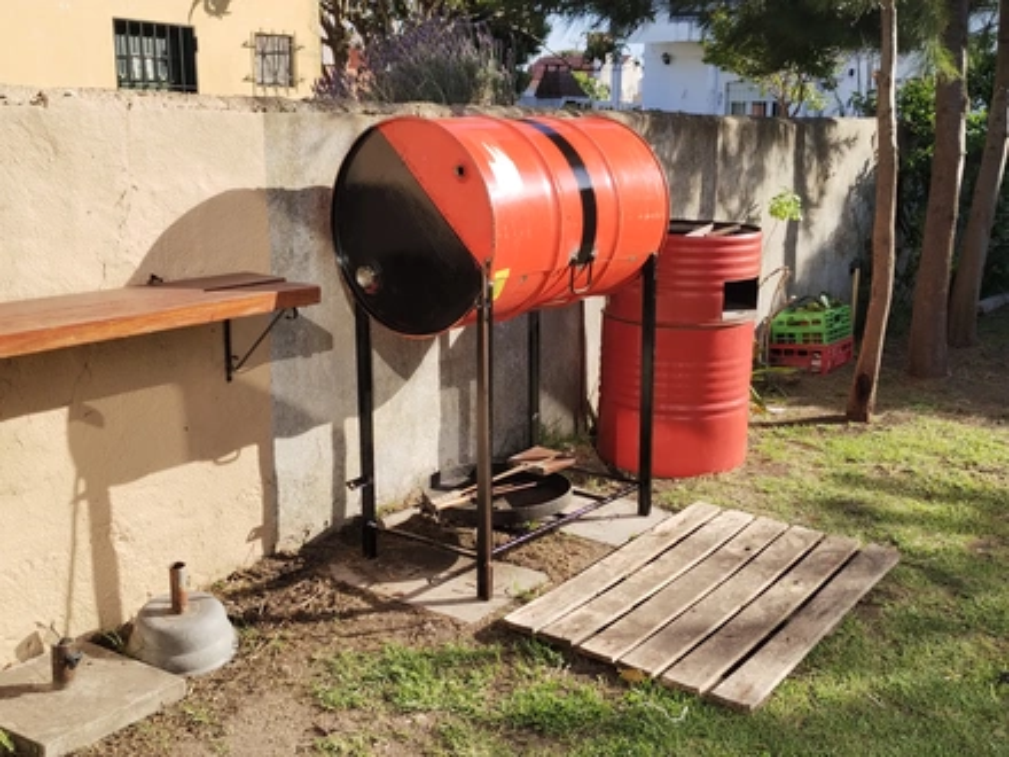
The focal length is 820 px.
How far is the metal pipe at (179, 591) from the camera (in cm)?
197.8
